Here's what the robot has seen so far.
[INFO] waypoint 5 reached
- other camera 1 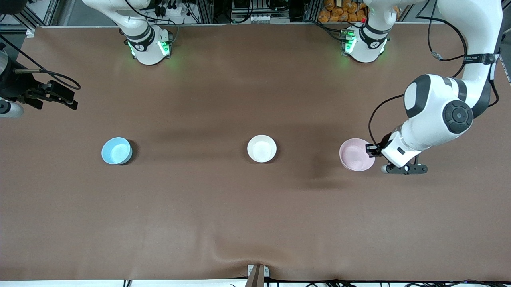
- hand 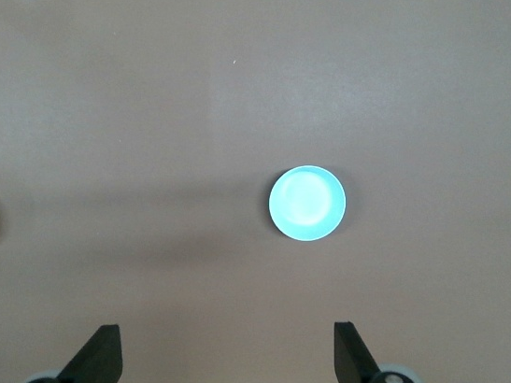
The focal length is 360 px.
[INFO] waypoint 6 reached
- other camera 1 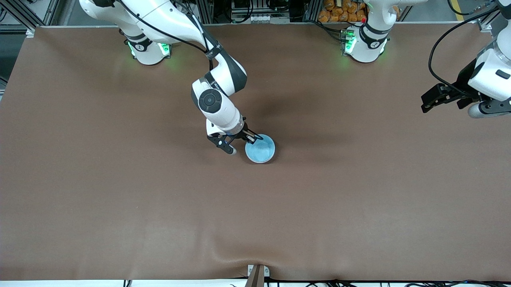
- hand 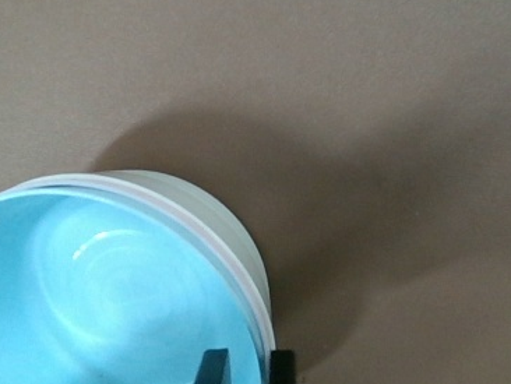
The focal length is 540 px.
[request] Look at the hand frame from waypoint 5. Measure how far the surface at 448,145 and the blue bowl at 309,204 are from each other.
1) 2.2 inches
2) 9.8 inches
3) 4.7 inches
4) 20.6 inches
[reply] 2)
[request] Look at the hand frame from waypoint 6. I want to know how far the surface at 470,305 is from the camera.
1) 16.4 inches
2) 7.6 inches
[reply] 2)
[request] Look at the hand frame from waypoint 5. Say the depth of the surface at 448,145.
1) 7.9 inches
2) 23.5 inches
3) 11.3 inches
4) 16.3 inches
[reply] 2)
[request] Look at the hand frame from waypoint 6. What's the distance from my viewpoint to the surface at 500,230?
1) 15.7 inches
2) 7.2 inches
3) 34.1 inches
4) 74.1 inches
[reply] 2)
